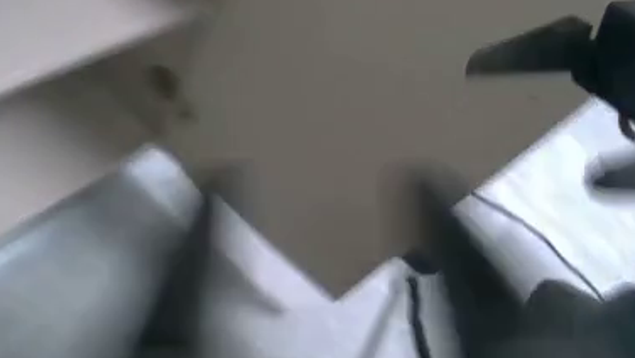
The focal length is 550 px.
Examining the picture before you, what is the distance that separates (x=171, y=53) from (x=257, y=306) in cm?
43.5

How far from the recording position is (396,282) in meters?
1.13

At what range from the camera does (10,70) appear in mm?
462

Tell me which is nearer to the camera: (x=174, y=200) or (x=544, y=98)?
(x=544, y=98)

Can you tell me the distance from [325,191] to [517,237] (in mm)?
771

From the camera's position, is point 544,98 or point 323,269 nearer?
point 544,98

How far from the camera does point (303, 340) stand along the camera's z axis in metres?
0.94

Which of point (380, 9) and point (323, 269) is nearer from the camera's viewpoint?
point (380, 9)

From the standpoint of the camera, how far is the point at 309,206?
0.83 metres

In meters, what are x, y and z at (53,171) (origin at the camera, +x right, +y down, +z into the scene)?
(-0.352, -0.010, 0.710)

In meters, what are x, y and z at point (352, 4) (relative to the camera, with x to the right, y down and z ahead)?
(0.037, -0.189, 0.609)

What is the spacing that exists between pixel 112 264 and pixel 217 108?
29.3 centimetres

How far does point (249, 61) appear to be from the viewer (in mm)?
705

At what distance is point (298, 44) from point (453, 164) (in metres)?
0.24

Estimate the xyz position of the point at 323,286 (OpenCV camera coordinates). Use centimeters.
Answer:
(0.9, 18.4, 93.8)

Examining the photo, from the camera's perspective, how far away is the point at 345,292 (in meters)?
0.92

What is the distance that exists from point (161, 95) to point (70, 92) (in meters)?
0.13

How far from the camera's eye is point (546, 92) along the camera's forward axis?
0.59 meters

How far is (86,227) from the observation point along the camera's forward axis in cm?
83.0

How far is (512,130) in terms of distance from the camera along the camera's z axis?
2.093 feet

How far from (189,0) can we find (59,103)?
0.28 metres
